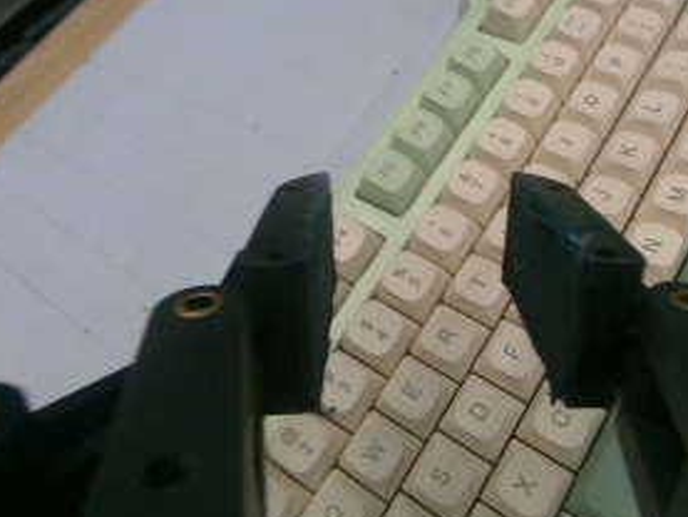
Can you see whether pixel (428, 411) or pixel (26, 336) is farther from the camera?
pixel (26, 336)
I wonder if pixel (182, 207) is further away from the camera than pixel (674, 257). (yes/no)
yes
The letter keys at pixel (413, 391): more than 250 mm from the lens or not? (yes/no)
no
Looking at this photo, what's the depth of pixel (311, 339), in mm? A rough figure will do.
83 mm
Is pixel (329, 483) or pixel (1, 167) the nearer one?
pixel (329, 483)
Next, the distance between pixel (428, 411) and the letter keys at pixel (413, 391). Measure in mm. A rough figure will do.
7 mm
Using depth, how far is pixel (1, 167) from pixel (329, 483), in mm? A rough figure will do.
281 mm
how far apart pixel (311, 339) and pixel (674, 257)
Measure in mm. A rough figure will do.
115 mm
